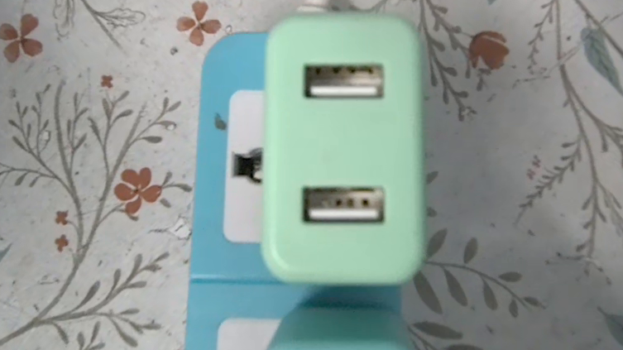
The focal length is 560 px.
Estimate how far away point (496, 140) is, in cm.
16.3
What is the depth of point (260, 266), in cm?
12.7
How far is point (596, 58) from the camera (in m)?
0.167
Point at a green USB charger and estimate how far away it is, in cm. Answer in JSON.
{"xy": [345, 64], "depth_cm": 8.8}
